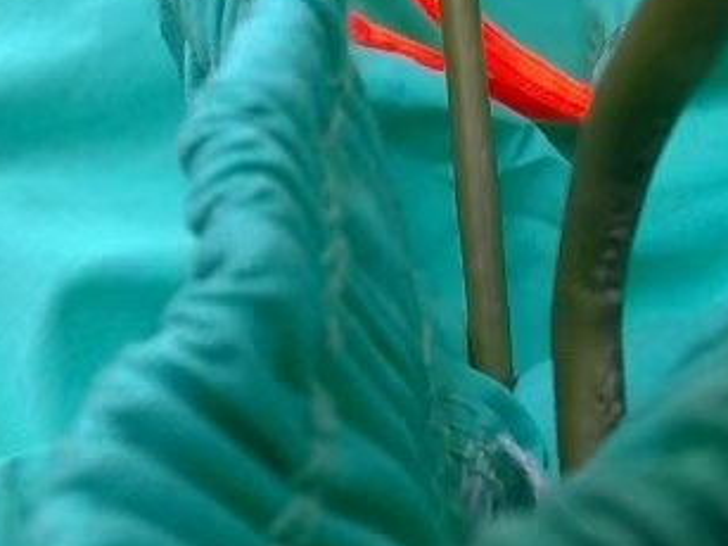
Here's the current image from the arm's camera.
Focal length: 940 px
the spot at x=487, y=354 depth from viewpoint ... 9.4 cm
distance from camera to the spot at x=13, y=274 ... 15.0 cm
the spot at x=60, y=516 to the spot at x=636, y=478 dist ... 4.2 cm
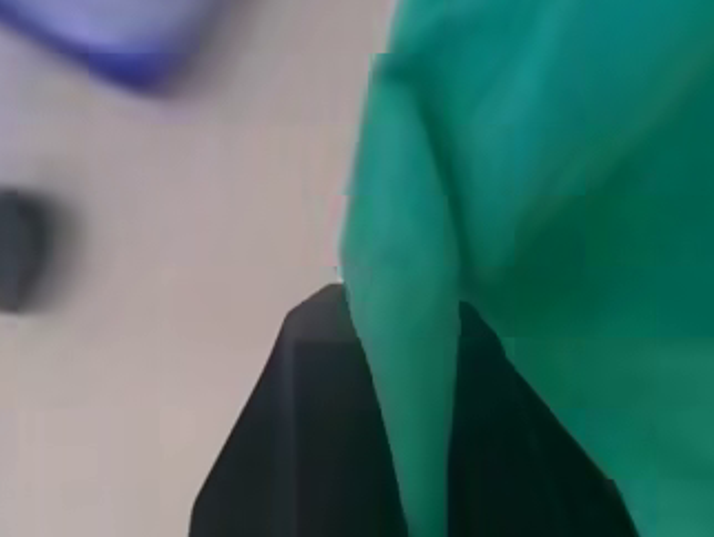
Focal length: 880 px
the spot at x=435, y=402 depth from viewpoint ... 6.9 cm
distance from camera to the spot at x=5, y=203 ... 40.8 cm
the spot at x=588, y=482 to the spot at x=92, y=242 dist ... 37.2 cm
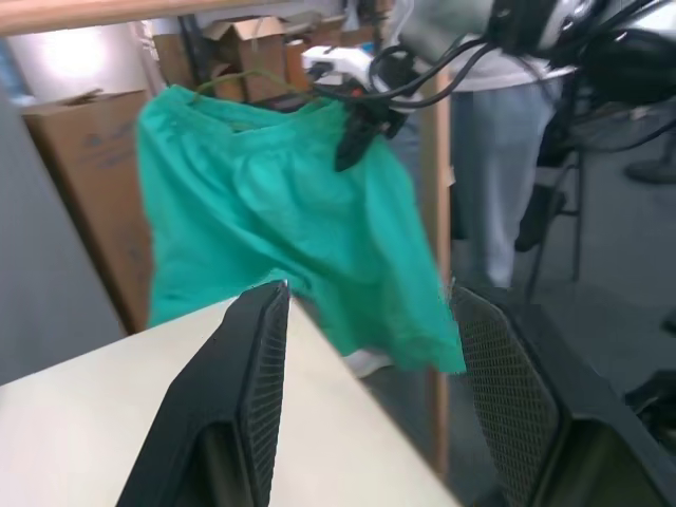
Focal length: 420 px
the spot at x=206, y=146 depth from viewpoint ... 51.2 cm
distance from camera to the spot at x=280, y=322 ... 9.0 cm
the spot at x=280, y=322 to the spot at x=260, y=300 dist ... 0.7 cm
